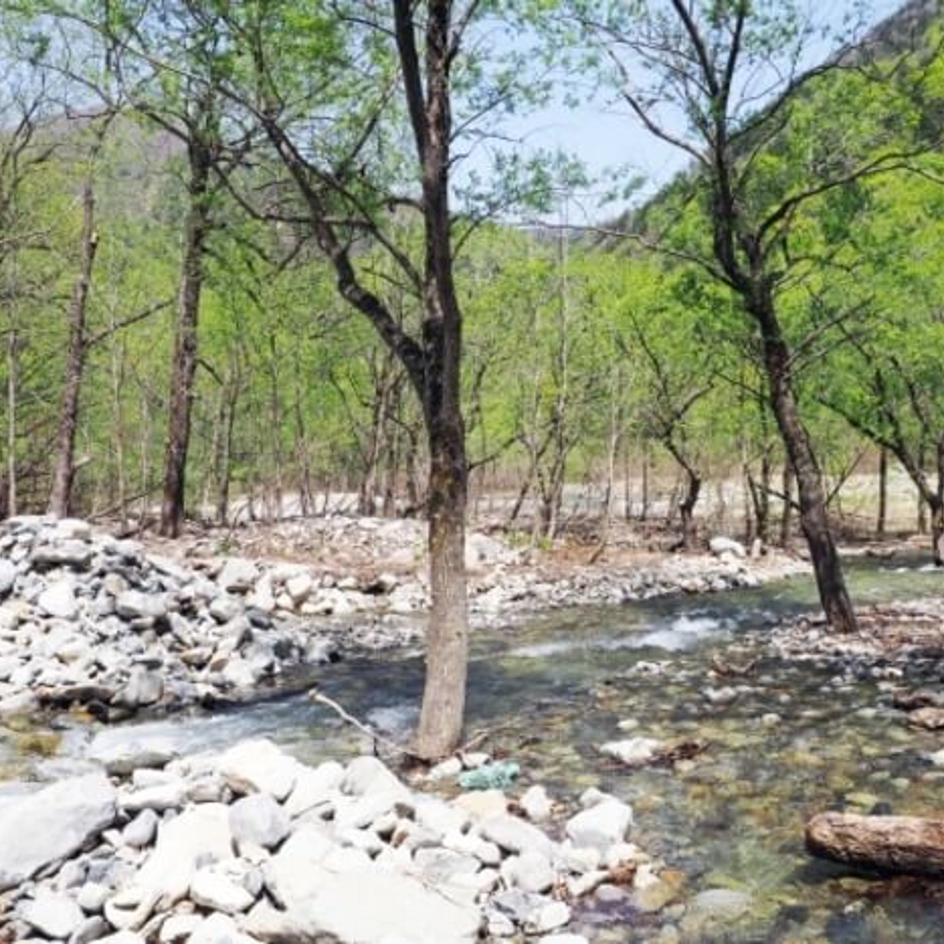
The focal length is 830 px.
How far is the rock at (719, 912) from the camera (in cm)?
466.0
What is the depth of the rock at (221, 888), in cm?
431.1
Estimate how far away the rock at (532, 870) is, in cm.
486.3
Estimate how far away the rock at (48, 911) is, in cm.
433.6
